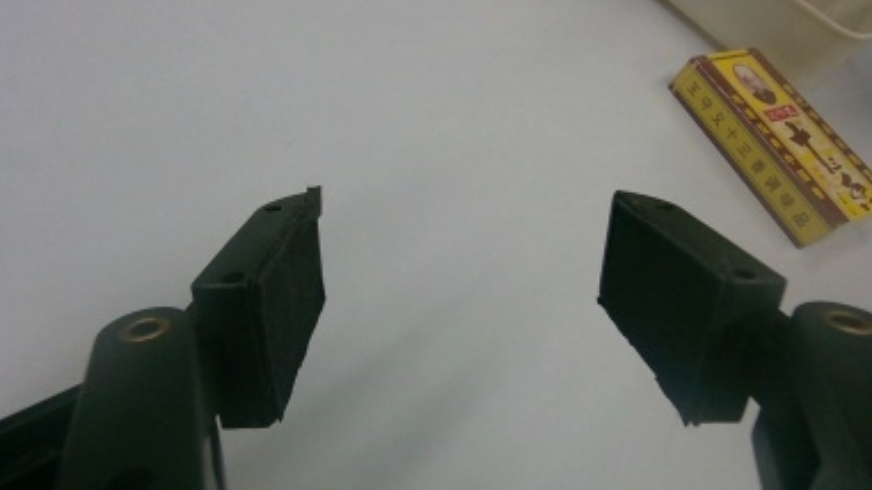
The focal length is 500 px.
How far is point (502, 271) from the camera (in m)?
0.207
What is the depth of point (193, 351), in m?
0.062
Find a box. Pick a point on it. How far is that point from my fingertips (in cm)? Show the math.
Where the fingertips would meet: at (454, 230), depth: about 10.8 cm
Box: at (783, 143), depth: about 26.3 cm
Ahead = object depth - fingertip depth = 26.3 - 10.8 = 15.5 cm
Right of the fingertips: about 18.3 cm
Down from the fingertips: about -5.4 cm
Total distance = sqrt(ahead^2 + right^2 + down^2) = sqrt(15.5^2 + 18.3^2 + (-5.4)^2) = 24.6 cm
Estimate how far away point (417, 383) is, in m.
0.174
